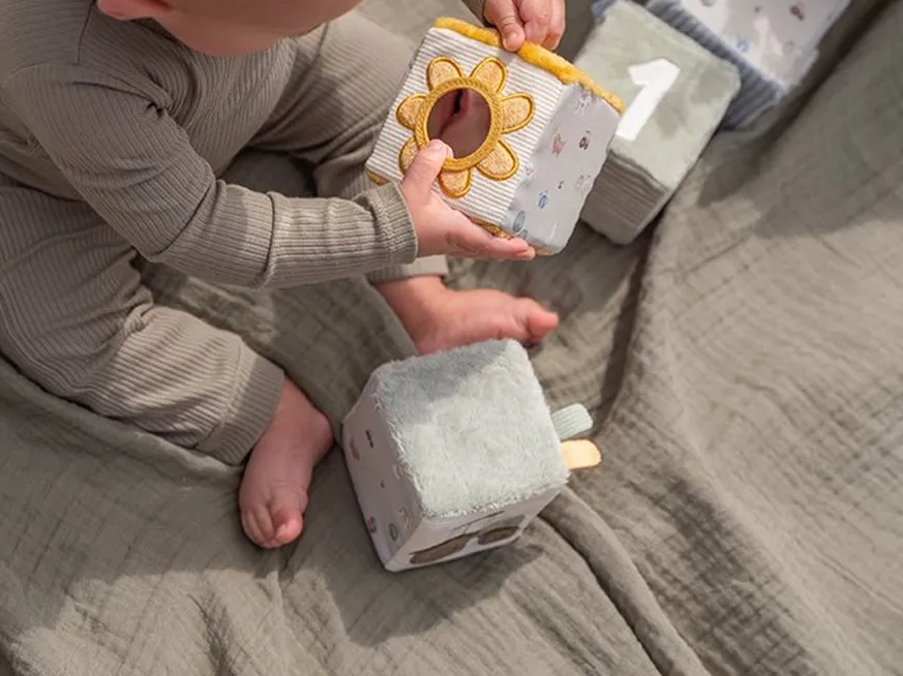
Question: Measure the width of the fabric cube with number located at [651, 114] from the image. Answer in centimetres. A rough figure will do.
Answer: Roughly 9cm.

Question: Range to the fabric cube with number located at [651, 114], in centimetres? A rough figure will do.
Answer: Roughly 107cm.

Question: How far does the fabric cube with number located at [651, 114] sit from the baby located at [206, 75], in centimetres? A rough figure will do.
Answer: Roughly 29cm.

